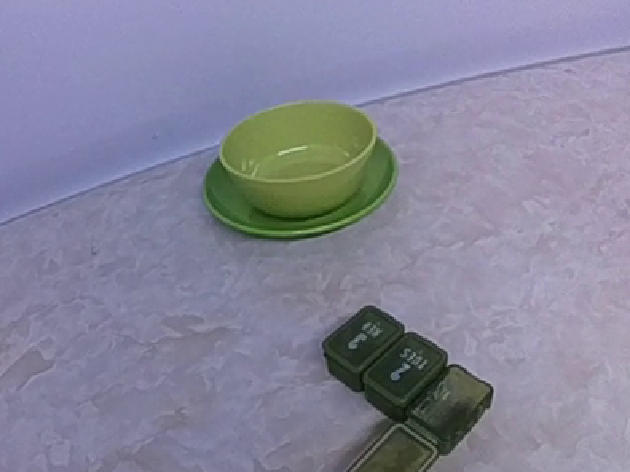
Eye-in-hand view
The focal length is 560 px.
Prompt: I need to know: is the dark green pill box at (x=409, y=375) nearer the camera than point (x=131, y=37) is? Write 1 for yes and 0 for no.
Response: 1

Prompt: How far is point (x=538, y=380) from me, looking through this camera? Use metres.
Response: roughly 0.286 meters

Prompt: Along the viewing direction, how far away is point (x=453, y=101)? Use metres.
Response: roughly 0.533 meters

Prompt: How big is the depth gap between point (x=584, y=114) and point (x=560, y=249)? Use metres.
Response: roughly 0.137 meters

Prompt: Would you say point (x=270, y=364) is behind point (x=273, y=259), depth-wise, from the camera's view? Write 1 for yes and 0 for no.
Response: 0

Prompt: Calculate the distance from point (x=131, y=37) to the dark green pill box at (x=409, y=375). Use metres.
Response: roughly 0.372 meters

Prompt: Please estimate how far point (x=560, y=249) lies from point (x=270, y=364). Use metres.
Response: roughly 0.209 meters

